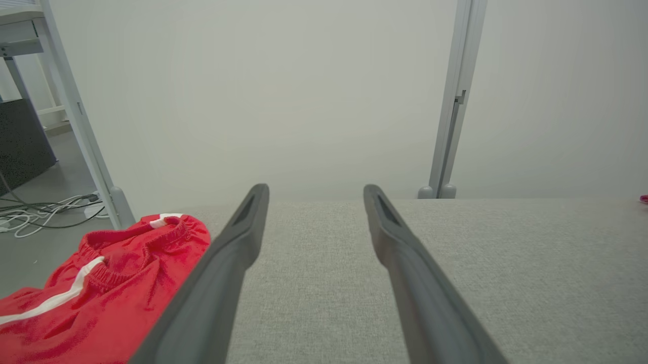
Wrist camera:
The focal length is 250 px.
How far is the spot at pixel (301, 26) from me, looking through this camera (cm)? 55.1 cm.
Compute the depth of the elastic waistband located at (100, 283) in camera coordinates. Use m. 0.229 m.
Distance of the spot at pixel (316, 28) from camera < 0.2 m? No.
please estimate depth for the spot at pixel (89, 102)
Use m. 0.662 m.
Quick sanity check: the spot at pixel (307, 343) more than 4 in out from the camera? Yes.
